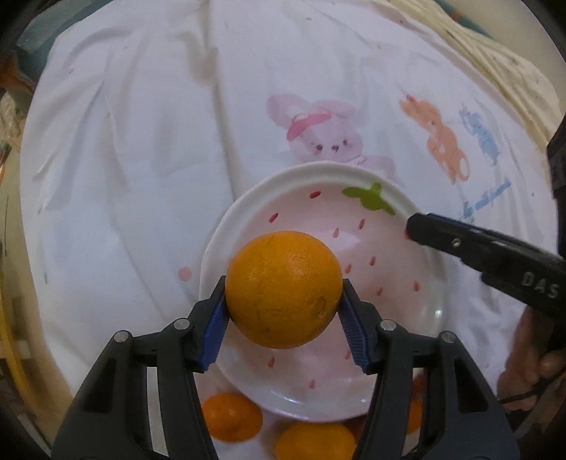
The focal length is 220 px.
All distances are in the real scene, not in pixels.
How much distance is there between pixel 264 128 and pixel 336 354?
20.2 cm

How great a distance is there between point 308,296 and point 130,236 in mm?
134

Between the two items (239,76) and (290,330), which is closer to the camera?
(290,330)

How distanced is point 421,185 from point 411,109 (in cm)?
11.8

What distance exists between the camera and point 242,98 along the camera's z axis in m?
0.180

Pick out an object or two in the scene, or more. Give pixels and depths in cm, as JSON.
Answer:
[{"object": "strawberry-patterned dish", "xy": [248, 198], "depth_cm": 14.7}]

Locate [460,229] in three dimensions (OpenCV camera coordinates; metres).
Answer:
(0.099, 0.001, 0.093)

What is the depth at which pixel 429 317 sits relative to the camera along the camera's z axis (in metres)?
0.147

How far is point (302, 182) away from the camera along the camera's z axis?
0.164 metres

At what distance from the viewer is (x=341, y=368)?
0.467 ft

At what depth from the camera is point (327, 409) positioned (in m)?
0.113

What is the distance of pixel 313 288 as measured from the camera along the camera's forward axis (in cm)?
9.3

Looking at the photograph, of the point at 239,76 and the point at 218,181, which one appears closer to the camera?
the point at 218,181

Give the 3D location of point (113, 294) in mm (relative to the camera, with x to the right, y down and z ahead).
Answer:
(-125, 49, 117)

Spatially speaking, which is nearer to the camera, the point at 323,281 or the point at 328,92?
the point at 323,281

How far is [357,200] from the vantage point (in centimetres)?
17.6

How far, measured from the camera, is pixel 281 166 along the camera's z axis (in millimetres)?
178

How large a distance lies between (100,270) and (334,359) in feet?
0.632
